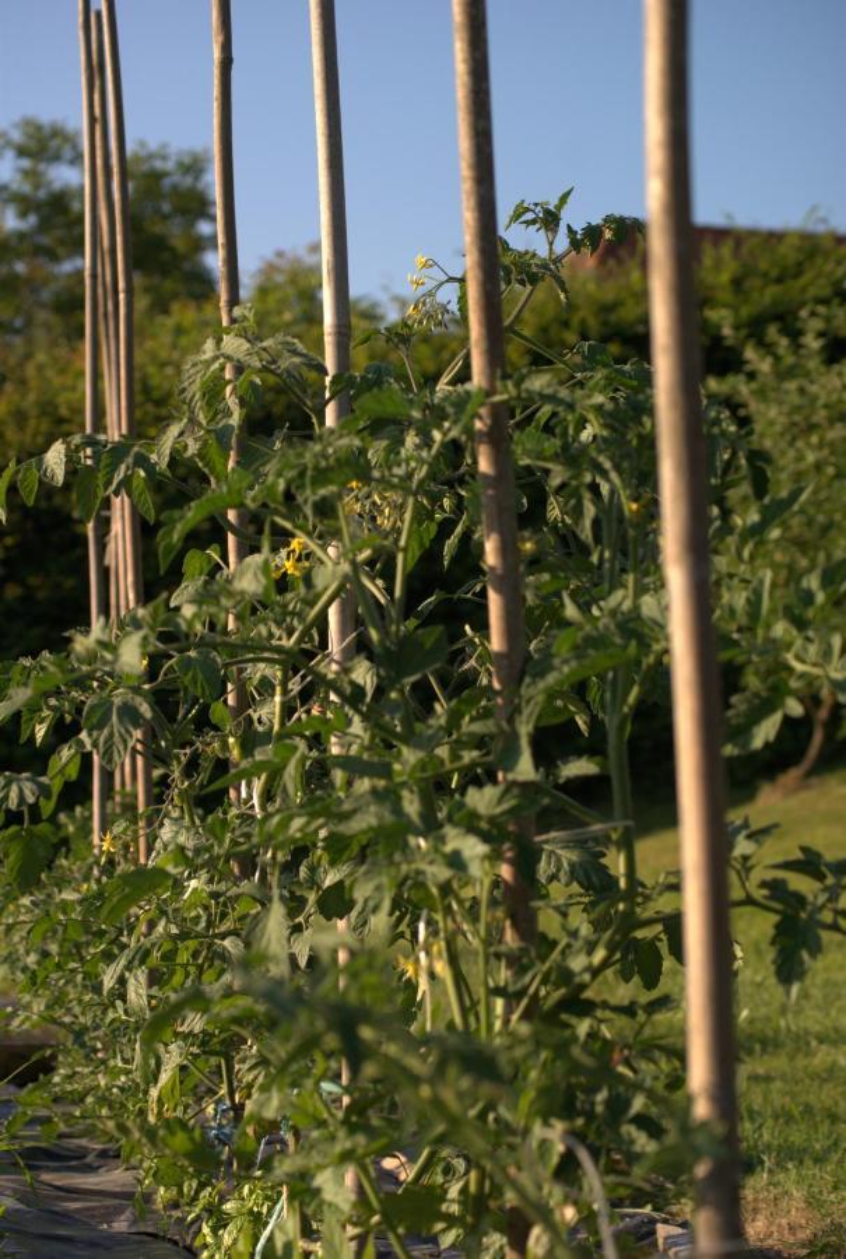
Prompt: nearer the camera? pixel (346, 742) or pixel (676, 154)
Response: Pixel (676, 154)

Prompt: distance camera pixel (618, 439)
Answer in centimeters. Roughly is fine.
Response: About 182 cm

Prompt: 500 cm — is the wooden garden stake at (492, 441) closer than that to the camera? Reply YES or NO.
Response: YES

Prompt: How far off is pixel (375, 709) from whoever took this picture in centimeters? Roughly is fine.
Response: About 183 cm

